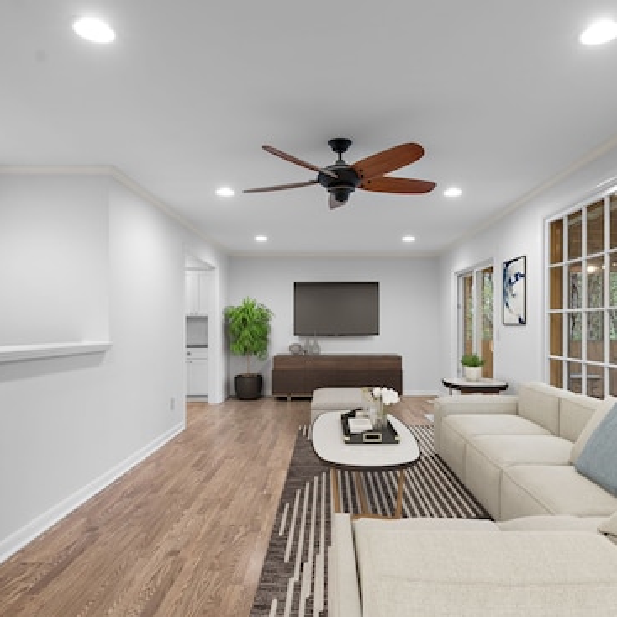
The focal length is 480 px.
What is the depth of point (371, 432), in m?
3.121
